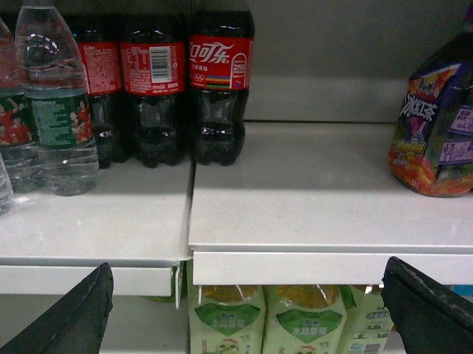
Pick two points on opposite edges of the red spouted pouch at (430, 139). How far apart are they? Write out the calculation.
Actual size ≈ 13.7 cm
Edge pixels: (430, 69), (430, 195)
Size in pixels = 195 - 69 = 126 px
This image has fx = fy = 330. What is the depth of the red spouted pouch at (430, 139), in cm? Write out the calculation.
Distance = focal length × actual size / size in pixels = 330 × 13.7 / 126 = 35.9 cm
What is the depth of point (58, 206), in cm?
37.0
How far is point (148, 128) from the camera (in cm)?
41.8
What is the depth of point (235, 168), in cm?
43.9
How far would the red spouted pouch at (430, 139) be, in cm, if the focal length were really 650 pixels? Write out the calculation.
Distance = focal length × actual size / size in pixels = 650 × 13.7 / 126 = 70.7 cm
